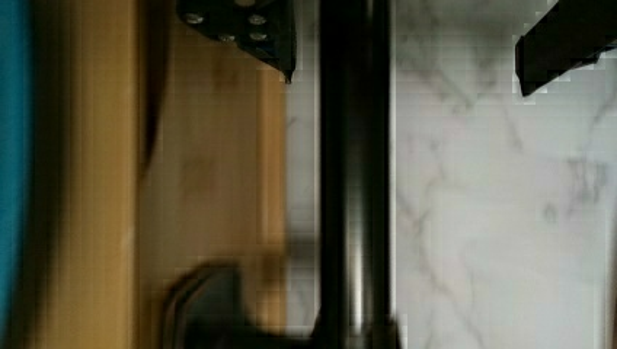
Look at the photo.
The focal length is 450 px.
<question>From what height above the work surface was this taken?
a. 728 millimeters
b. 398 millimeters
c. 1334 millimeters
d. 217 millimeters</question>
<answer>d.</answer>
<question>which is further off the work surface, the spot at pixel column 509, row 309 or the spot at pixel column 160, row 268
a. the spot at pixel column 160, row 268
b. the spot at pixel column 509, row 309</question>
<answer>a.</answer>
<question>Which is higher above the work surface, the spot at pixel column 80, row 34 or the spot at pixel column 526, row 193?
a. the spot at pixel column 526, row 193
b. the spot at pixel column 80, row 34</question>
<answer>b.</answer>
